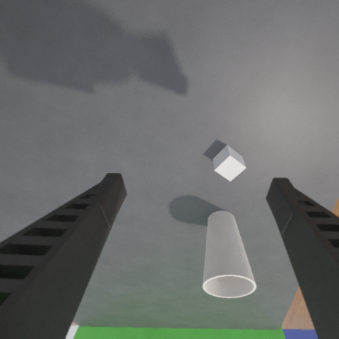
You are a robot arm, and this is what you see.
Operator: What's the lateral misalignment of the cube at (229, 163) relative to the jaws? Answer in a sentence.
Robot: In the left-right direction, the cube at (229, 163) is displaced from the claw by 40 mm right.
Operator: Test item: indicate whether the cup at (226, 259) is located left or right of the gripper. Answer in a sentence.
Robot: The cup at (226, 259) lies to the gripper's right.
Operator: fingertips to the cup at (226, 259), forward component along the gripper's axis only? Answer in a sentence.
Robot: The along-axis distance from the fingertips to the cup at (226, 259) works out to 35 mm.
Operator: find the forward offset of the cube at (229, 163) from the fingertips along the tool axis
Answer in a sentence.
Robot: The fingertips would come level with the cube at (229, 163) after a forward move of 97 mm.
